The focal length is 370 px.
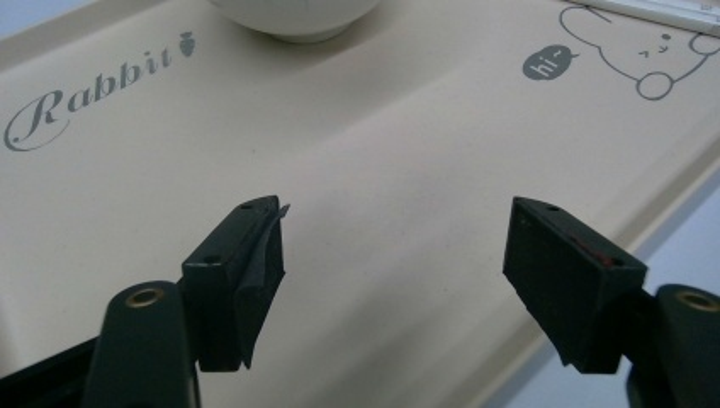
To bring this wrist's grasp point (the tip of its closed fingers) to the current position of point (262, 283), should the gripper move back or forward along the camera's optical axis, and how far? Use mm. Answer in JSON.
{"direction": "back", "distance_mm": 36}

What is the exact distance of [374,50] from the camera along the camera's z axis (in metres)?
0.197

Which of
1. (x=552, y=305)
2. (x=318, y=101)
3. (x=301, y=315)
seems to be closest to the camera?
(x=552, y=305)

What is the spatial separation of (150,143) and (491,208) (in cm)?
15.7

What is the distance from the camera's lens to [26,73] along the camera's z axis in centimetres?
19.3

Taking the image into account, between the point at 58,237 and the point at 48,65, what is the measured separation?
107 millimetres

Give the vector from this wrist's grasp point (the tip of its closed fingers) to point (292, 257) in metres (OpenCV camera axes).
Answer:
(-0.036, 0.013, 0.031)

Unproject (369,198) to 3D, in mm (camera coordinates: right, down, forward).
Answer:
(4, -3, 156)

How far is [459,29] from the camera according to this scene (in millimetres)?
202

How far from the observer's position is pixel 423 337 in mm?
130

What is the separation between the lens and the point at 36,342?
132 mm

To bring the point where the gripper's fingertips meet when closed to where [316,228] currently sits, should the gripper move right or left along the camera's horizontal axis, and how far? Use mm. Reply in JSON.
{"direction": "left", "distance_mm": 27}

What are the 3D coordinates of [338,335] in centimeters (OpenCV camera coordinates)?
(-0.8, 4.7, 13.1)

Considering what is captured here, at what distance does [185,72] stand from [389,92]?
0.351 ft

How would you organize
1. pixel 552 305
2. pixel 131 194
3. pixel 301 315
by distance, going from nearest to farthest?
pixel 552 305 < pixel 301 315 < pixel 131 194

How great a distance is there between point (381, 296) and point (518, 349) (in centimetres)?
5.1

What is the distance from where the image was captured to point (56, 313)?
13.7 cm

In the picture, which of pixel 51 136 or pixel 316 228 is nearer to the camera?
pixel 316 228

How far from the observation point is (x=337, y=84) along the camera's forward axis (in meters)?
0.186

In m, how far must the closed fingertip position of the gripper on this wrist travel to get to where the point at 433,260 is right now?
0.038

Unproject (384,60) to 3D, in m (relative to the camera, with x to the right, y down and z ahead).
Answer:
(0.013, -0.075, 0.193)

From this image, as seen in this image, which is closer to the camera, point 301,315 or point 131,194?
point 301,315

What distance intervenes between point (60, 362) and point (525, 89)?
0.197 metres

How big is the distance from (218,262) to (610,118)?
0.185m

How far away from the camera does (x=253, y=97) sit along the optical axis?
7.20 inches

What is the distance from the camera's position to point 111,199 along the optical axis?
158 millimetres

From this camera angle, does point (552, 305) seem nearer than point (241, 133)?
Yes
